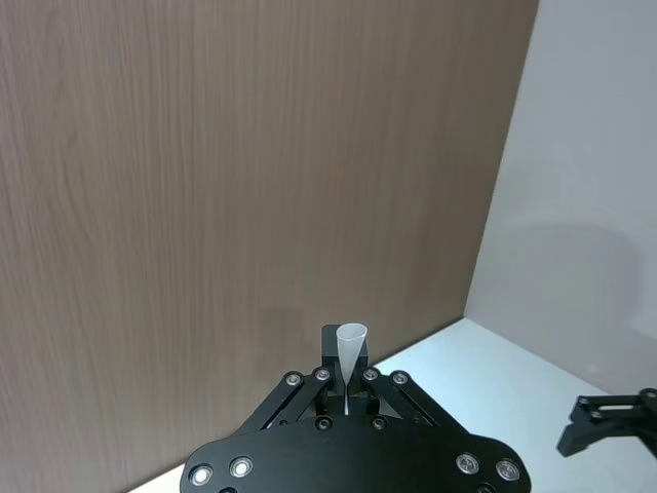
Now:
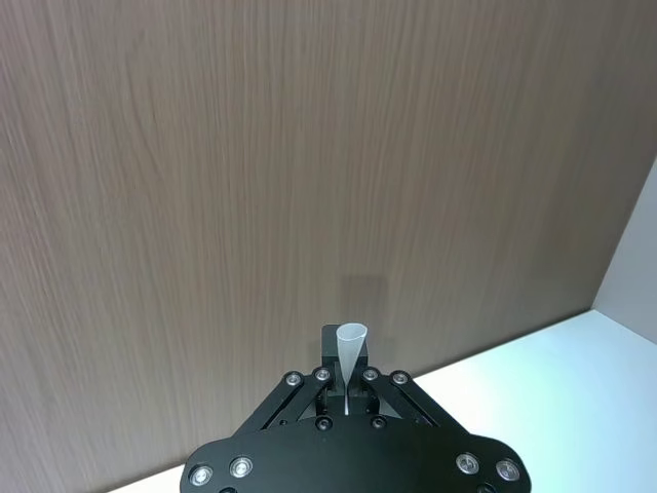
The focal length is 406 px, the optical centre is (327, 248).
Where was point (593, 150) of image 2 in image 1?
[443, 193]
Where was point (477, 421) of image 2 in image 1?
hidden
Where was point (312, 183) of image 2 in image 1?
[221, 235]
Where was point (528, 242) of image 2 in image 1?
[403, 268]
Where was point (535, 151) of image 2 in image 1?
[397, 197]
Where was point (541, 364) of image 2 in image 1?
[425, 366]
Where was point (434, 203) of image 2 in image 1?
[322, 243]
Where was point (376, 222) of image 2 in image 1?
[276, 261]
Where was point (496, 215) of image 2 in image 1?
[373, 248]
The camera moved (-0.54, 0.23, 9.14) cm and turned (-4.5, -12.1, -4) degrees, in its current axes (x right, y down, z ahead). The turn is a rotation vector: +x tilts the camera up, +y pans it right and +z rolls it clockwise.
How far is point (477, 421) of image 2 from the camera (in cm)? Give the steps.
Same point in image 1: hidden, so can't triangulate
Estimated depth ≈ 48.0 cm
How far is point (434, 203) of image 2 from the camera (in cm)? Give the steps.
Same point in image 1: (322, 243)
Lens distortion: small
Corrected for the turn = (322, 243) rotated by (4.5, 12.1, 4) degrees = (410, 213)
Disparity in x = 410 - 434 = -24 px
Pixels from centre = 410 - 327 = 83 px
Depth = (focal length × move right - pixels from centre × move ahead) / disparity = (406 × (-0.54) - 83 × 9.14) / (-24) = (-219.24 - 758.62) / (-24) = -977.86 / (-24) = 40.7 cm
